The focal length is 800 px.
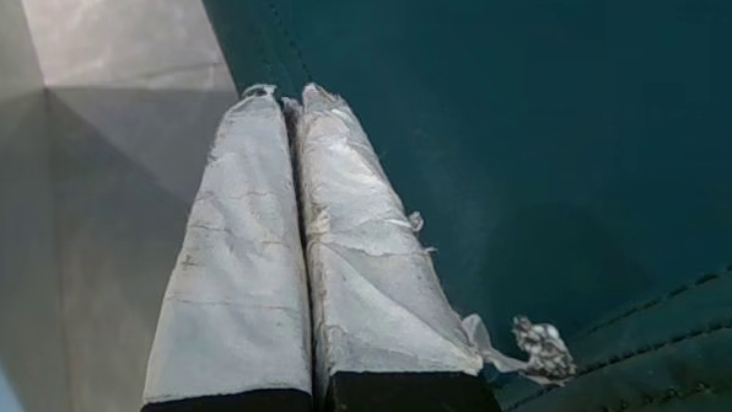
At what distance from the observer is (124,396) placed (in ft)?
2.754

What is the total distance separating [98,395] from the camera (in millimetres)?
838

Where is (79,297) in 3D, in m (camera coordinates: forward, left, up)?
(0.913, 0.341, -0.110)

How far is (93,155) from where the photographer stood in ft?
3.462

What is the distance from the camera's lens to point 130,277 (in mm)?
941

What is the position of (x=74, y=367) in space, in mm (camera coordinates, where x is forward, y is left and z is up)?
(853, 323, -180)

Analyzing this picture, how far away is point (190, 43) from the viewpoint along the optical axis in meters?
1.236

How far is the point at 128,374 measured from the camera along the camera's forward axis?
2.809 feet

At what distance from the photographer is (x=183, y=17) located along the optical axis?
127.4 cm

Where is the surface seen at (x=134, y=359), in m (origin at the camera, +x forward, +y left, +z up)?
(0.867, 0.258, -0.172)

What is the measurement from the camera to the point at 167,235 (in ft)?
3.232

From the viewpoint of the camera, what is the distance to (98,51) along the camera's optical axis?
1.198 meters
